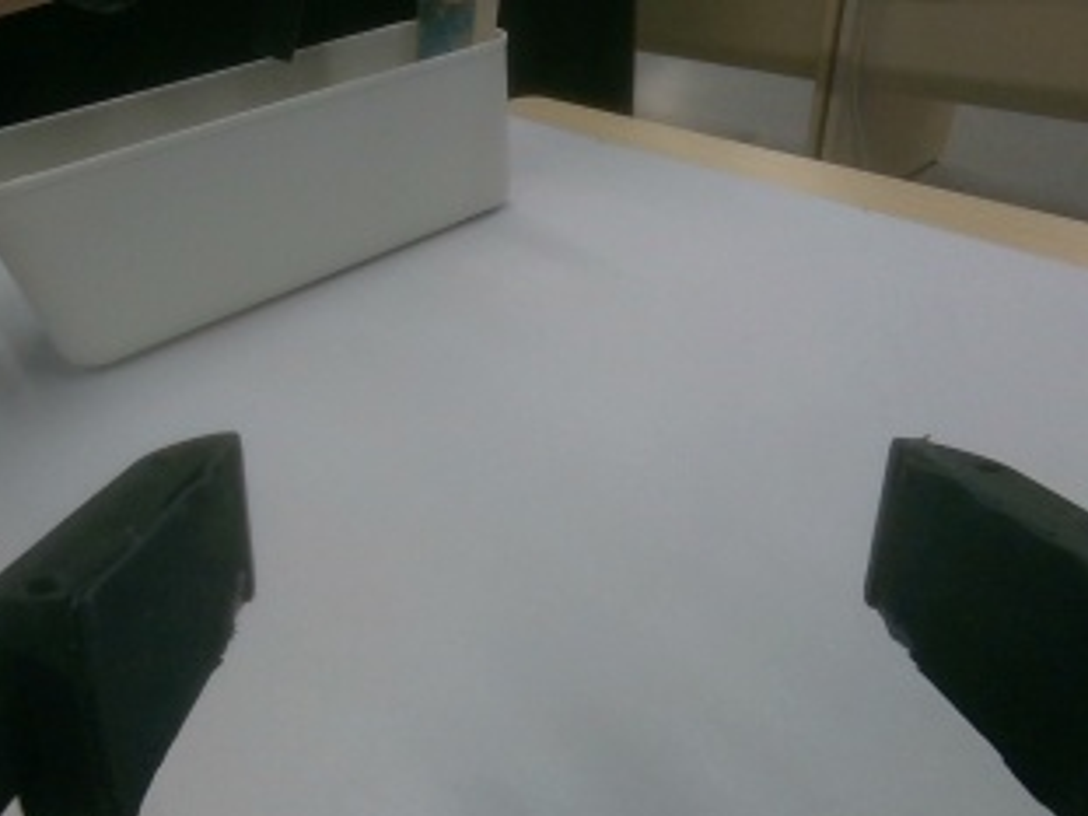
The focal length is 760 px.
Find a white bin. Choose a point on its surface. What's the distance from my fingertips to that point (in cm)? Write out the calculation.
Where the fingertips would meet: pixel (548, 464), depth ≈ 11.2 cm
White bin: pixel (166, 201), depth ≈ 33.6 cm
Forward = object depth - fingertip depth = 33.6 - 11.2 = 22.4 cm
Right of the fingertips ≈ -15.2 cm
Down from the fingertips ≈ -10.3 cm
Straight-line distance = sqrt(forward^2 + right^2 + down^2) = sqrt(22.4^2 + (-15.2)^2 + (-10.3)^2) = 29.0 cm
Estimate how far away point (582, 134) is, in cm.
55.9
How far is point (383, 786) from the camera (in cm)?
19.1
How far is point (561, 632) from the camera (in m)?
0.222
